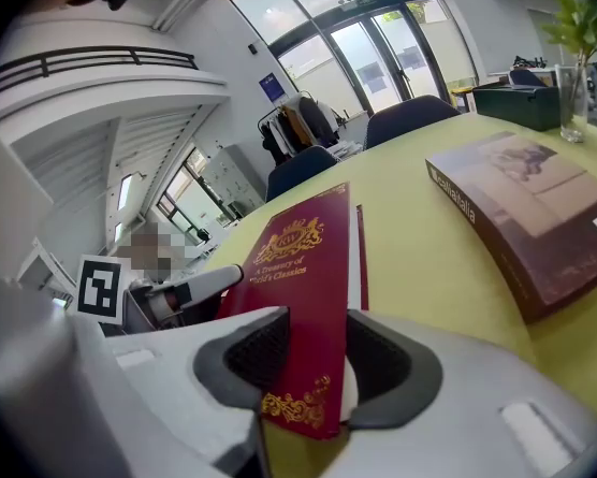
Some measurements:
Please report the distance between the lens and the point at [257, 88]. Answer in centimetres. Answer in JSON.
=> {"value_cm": 217}
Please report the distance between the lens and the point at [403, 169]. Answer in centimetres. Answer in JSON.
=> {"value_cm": 26}
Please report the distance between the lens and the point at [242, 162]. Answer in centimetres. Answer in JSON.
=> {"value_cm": 291}
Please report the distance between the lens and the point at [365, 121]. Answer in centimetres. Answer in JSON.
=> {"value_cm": 208}
